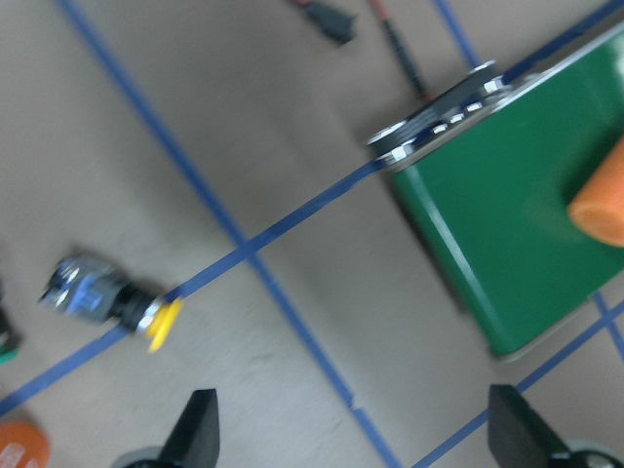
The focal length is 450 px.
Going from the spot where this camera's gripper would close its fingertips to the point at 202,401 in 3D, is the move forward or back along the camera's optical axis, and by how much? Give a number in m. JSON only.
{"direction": "back", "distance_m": 0.024}

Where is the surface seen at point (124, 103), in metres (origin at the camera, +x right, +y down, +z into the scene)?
(-0.130, -0.090, 0.309)

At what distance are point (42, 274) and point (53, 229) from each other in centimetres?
3.2

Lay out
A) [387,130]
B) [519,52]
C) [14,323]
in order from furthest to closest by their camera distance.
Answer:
1. [519,52]
2. [14,323]
3. [387,130]

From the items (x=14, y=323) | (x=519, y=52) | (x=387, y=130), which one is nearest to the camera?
(x=387, y=130)

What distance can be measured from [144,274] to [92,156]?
0.088m

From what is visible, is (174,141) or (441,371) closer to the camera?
(174,141)

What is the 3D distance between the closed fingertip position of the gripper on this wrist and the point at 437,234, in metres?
0.164

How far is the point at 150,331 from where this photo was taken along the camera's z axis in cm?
29.1

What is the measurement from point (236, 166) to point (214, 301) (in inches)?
3.99

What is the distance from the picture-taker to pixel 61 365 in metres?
0.315

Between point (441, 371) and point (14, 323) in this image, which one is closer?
point (14, 323)

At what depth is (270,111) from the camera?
332mm

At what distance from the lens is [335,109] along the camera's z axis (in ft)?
1.124

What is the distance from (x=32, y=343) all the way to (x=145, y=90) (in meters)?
0.191

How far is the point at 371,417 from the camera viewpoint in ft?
1.220

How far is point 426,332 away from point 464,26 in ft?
0.821

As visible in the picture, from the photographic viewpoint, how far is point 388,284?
1.196ft

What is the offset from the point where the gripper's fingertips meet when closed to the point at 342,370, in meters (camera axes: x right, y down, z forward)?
(0.010, 0.050, 0.202)

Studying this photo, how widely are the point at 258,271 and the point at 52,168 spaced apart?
15.7 centimetres

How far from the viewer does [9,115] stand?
29.4 cm

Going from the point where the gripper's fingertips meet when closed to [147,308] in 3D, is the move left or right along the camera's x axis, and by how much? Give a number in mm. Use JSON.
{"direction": "left", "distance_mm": 120}

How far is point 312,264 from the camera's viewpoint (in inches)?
13.75

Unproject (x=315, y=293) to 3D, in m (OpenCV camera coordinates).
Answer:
(0.001, 0.045, 0.352)

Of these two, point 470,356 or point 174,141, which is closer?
point 174,141

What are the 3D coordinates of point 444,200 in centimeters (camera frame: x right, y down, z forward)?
(8.3, -2.3, 29.1)

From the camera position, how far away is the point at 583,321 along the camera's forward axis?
41.3 centimetres
